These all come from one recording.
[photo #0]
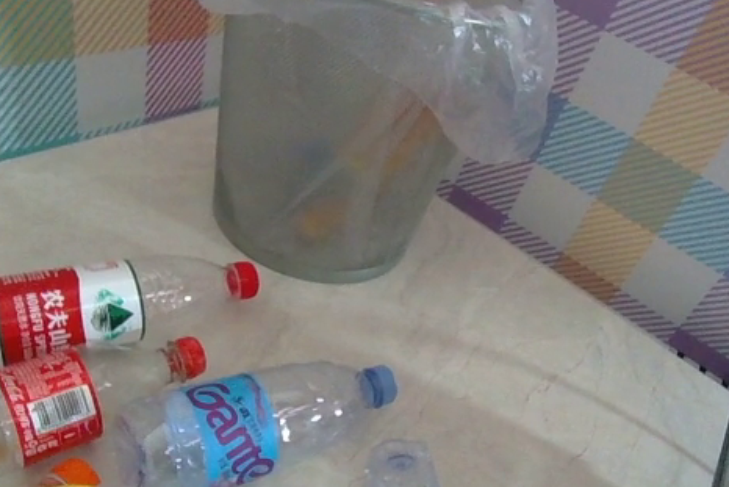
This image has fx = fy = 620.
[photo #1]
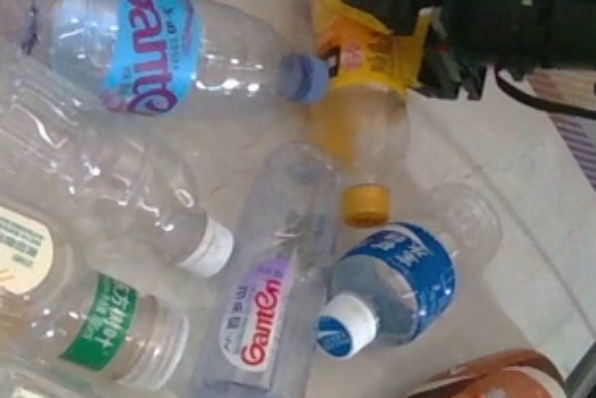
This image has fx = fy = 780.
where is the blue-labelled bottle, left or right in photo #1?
right
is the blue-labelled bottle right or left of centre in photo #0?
left
